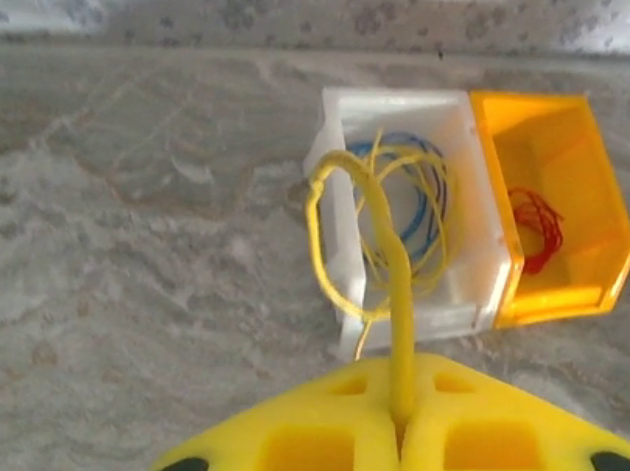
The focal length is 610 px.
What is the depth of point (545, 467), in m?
0.062
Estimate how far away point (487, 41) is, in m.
0.623
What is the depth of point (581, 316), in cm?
53.5
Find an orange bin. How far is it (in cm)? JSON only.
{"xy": [543, 148], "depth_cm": 57.4}
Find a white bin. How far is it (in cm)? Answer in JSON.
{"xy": [461, 307], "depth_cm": 44.7}
